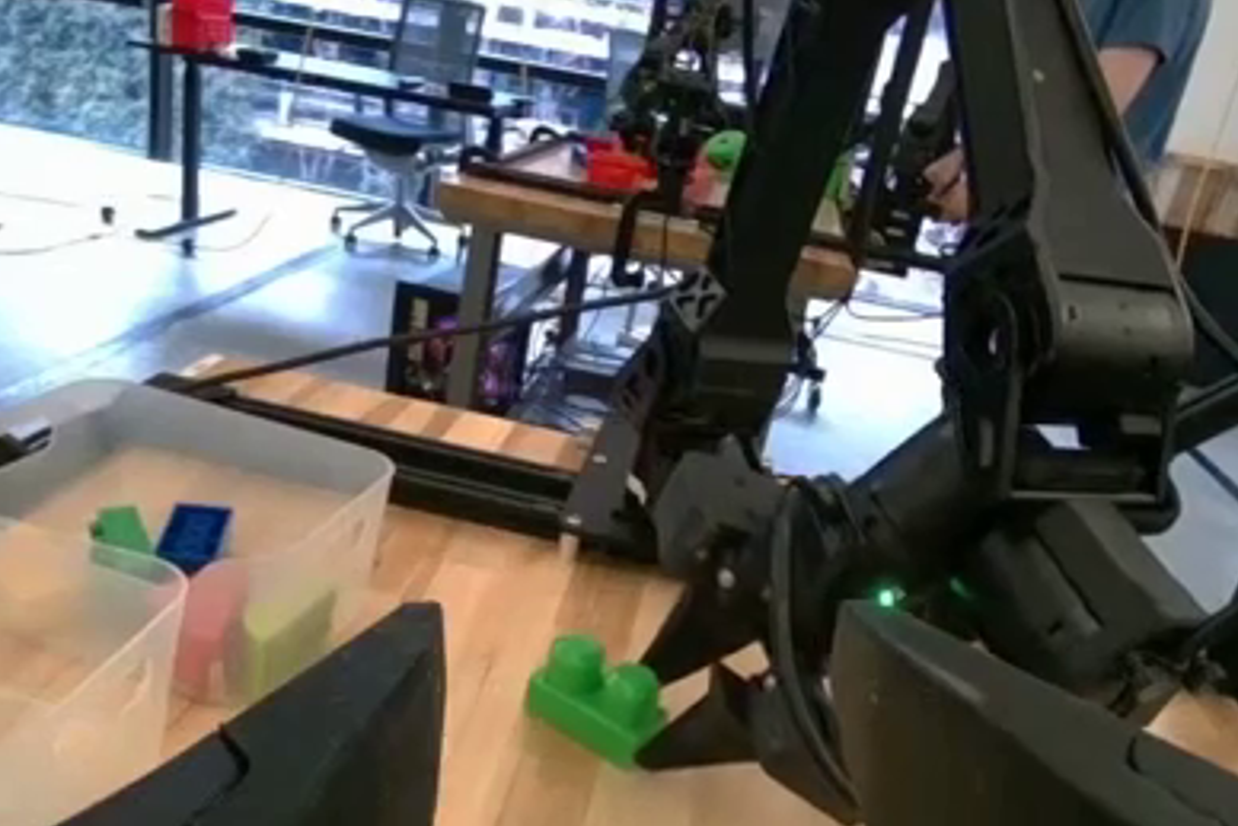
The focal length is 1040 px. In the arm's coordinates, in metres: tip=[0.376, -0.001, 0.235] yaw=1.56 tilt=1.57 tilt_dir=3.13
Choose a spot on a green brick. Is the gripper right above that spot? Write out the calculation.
Green brick: pixel (595, 703)
Where the gripper would land: below the picture
Error right in the picture ≈ 0.038 m
Error up in the picture ≈ 0.316 m
Picture right, in the arm's axes = (cos(yaw), sin(yaw)) = (cos(1.56), sin(1.56)) = (0.011, 1.000)
Picture up, in the arm's axes = (-sin(yaw), cos(yaw)) = (-1.000, 0.011)
Move = error right × picture right + error up × picture up = 0.038 × (0.011, 1.000) + 0.316 × (-1.000, 0.011) = (-0.316, 0.041) m
Goal = tip + move = (0.376, -0.001) + (-0.316, 0.041) = (0.060, 0.040) m
Length of the move = √((-0.316)² + 0.041²) = 0.319 m
Lined up (within 0.02 m)? 0.319 ≥ 0.02, so no
